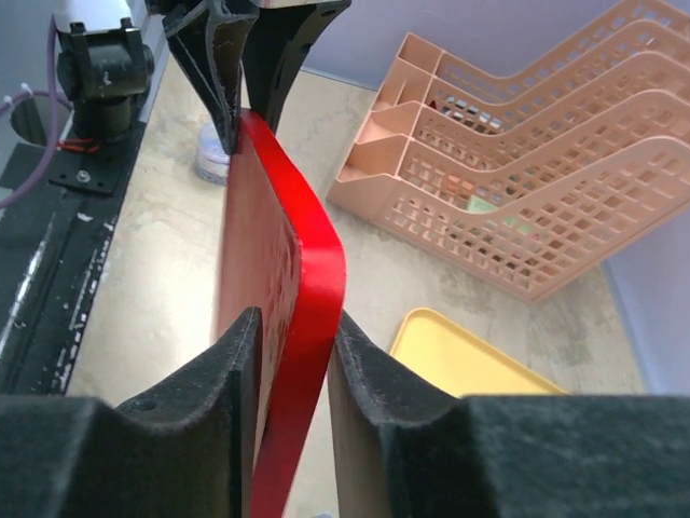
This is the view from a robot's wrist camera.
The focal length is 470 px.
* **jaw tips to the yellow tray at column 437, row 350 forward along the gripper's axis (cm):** 18.8
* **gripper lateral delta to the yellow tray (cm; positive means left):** -16.6
